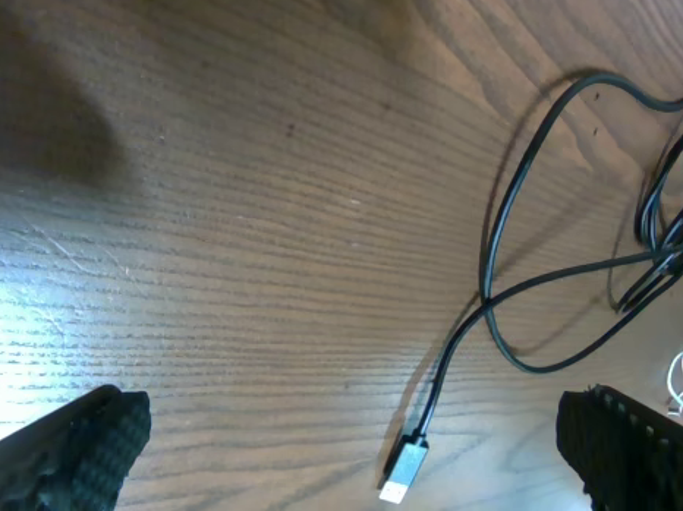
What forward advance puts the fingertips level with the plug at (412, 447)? 108 mm
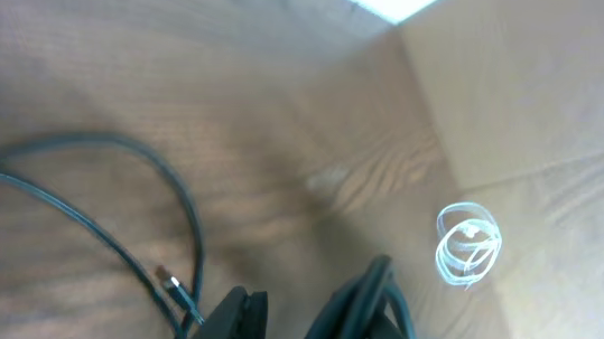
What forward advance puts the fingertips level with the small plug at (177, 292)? 106 mm
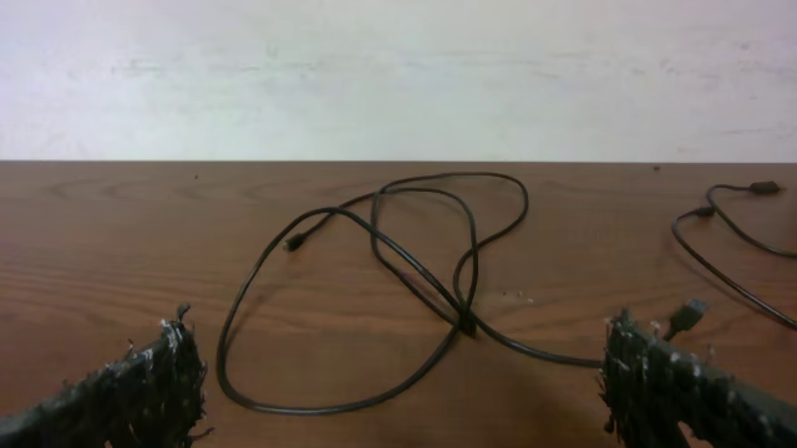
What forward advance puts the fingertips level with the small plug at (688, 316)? 180 mm
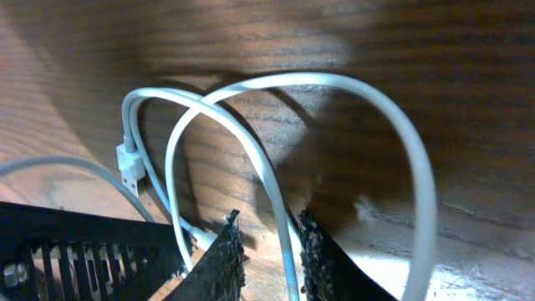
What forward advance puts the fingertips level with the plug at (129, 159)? 41 mm
